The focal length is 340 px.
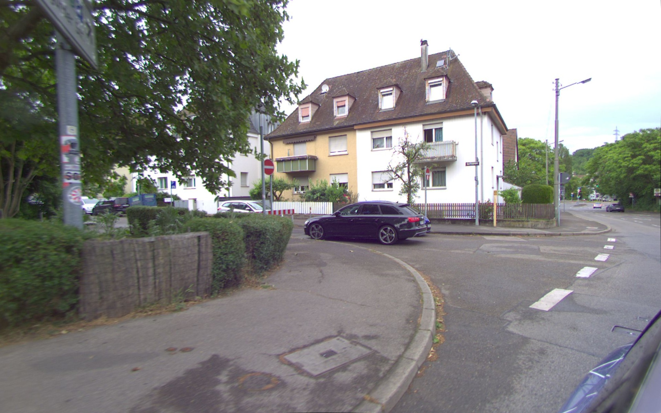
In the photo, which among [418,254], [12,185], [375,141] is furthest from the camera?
[375,141]

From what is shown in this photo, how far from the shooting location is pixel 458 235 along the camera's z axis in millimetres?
14774

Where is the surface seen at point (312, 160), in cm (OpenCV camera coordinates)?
(-110, -325, 2726)

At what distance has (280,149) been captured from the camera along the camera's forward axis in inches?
1168

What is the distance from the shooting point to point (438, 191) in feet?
74.2

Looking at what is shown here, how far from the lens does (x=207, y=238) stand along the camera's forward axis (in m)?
4.71

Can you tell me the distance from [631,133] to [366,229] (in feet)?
194

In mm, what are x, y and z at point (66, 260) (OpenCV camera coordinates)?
(-2598, 559, 3416)

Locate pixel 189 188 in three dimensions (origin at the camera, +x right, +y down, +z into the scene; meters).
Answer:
(-14.42, -1.42, 36.14)

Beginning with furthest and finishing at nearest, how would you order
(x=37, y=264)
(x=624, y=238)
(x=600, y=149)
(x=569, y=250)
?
(x=600, y=149) → (x=624, y=238) → (x=569, y=250) → (x=37, y=264)

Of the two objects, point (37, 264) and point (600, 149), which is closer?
point (37, 264)

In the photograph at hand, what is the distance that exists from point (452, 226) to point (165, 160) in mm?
13488

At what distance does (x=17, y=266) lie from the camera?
3.08 m

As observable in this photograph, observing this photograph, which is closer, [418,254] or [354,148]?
[418,254]

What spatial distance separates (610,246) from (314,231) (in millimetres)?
10219

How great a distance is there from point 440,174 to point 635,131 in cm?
4894

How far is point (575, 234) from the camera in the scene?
15.3 meters

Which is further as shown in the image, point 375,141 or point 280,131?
point 280,131

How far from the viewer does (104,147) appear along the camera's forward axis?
6.32m

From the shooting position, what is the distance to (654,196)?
5380 cm

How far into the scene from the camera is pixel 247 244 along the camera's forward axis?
580cm

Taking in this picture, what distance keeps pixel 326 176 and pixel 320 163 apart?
1.18 m

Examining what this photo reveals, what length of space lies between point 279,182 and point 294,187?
13.0 ft
